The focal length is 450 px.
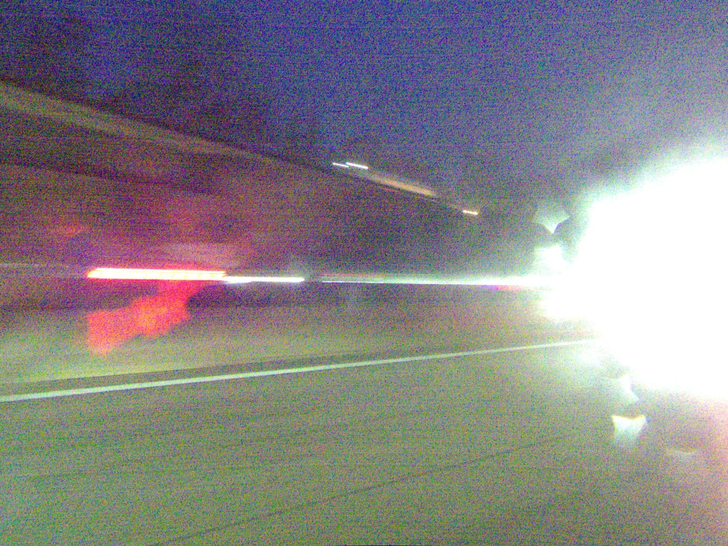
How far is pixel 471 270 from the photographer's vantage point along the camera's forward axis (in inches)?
1358

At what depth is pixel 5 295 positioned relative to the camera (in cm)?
743

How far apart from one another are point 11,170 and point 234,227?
380 inches

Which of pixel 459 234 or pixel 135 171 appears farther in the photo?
pixel 459 234

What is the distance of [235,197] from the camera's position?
25.2 m

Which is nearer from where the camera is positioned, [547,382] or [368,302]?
[547,382]

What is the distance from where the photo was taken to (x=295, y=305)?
8.39 meters

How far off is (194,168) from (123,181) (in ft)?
12.3

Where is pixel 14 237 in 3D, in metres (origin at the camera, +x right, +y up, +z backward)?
(-14.47, 1.43, -19.37)

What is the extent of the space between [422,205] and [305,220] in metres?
14.2

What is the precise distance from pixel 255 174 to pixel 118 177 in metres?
7.29

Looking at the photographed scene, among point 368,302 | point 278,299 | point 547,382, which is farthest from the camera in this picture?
point 368,302

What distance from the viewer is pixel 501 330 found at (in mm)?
11097

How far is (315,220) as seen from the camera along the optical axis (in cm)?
3030

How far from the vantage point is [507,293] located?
1295cm

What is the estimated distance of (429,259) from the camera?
3346cm

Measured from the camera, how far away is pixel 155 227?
71.9 ft

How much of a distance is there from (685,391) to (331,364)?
524 centimetres

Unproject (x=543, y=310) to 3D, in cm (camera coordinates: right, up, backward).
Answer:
(498, -99, -1217)

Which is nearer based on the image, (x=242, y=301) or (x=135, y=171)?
(x=242, y=301)

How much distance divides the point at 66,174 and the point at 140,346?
55.3 feet

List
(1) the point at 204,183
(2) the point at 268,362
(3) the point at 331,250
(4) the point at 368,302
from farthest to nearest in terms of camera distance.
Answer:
1. (3) the point at 331,250
2. (1) the point at 204,183
3. (4) the point at 368,302
4. (2) the point at 268,362

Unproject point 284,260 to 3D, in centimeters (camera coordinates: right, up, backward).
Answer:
(-477, 69, -2748)
